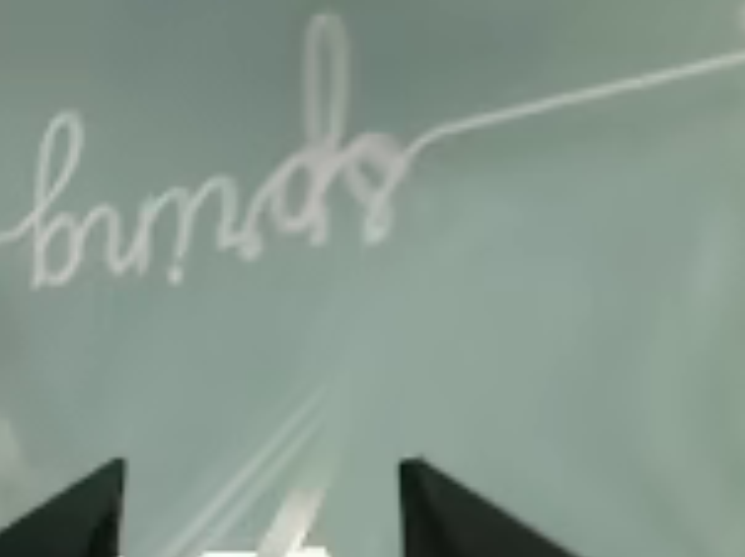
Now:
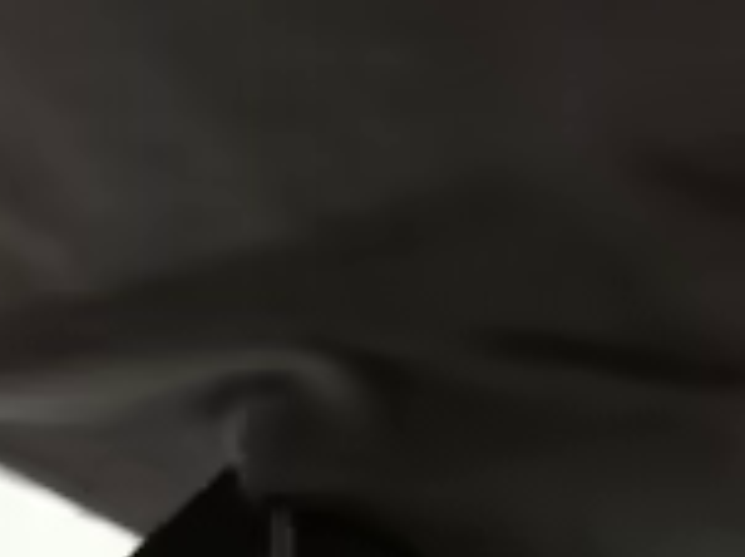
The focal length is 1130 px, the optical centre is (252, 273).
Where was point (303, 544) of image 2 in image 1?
on the gripper
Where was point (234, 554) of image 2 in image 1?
on the gripper
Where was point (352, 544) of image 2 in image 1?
on the gripper
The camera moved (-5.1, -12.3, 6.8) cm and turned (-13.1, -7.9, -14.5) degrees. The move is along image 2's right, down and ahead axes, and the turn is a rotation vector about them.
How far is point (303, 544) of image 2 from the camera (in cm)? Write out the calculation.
In image 1: it moves with the camera, so can't triangulate
Depth ≈ 15.8 cm
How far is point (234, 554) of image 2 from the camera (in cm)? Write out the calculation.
In image 1: it moves with the camera, so can't triangulate
Depth ≈ 15.3 cm
